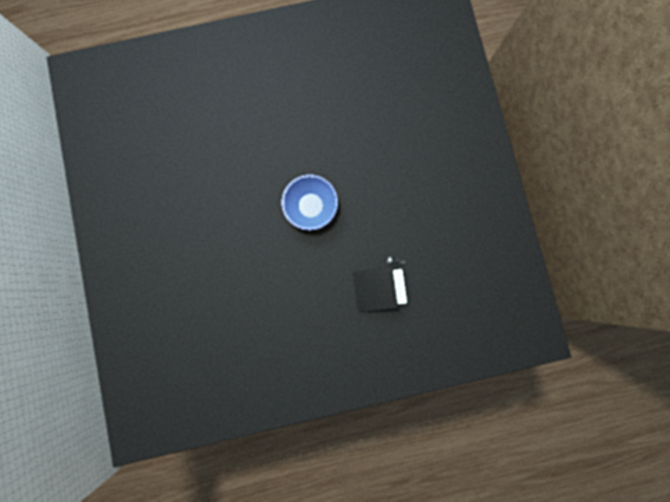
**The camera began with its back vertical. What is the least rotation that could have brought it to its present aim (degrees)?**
85

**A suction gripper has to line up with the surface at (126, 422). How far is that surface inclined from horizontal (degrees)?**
0

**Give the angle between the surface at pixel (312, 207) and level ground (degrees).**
2

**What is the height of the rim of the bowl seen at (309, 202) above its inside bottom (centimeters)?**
3

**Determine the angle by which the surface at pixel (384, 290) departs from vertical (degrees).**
72

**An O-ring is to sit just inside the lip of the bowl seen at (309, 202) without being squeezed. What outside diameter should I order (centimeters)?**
10

